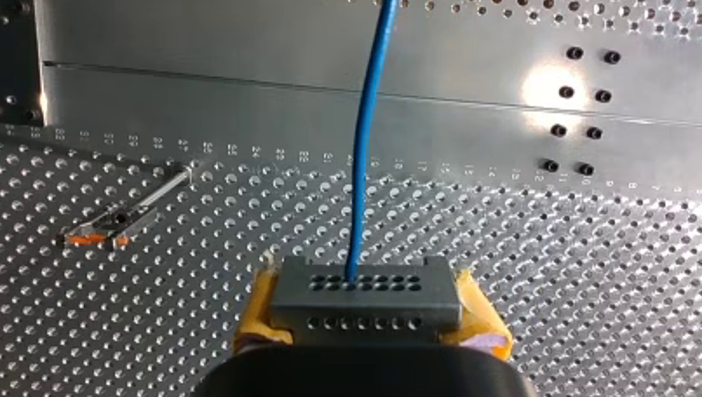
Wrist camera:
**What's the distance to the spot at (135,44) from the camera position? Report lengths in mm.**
It's roughly 416 millimeters from the lens.

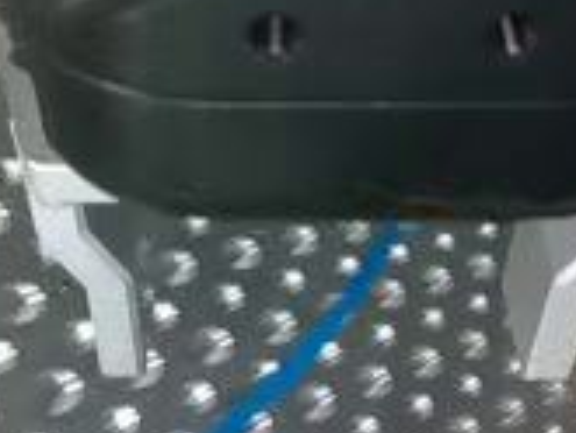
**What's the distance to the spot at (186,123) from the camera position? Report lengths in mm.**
It's roughly 86 millimeters from the lens.

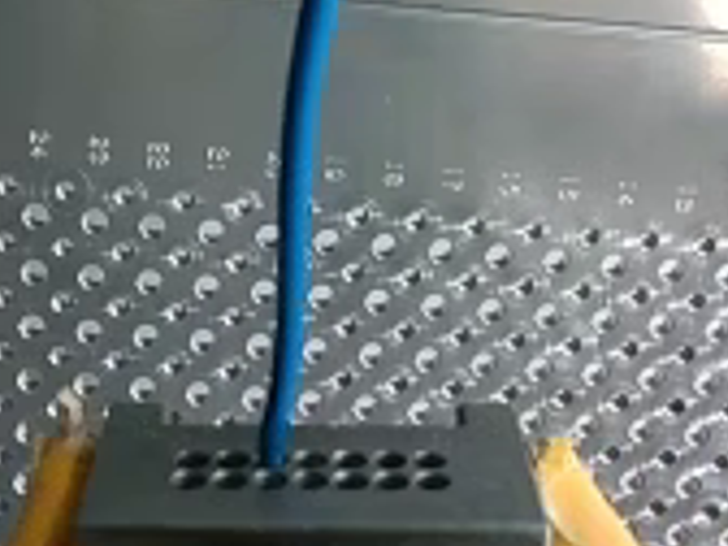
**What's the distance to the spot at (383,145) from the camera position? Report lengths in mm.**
It's roughly 440 millimeters from the lens.

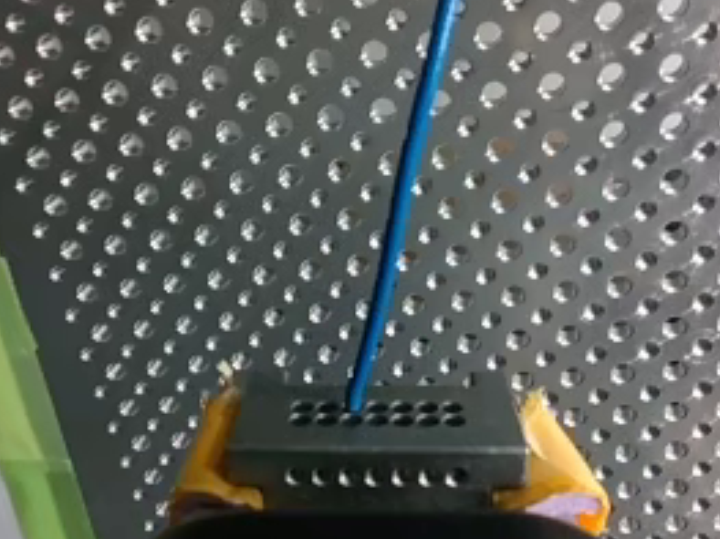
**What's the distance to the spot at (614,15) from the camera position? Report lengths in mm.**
It's roughly 279 millimeters from the lens.

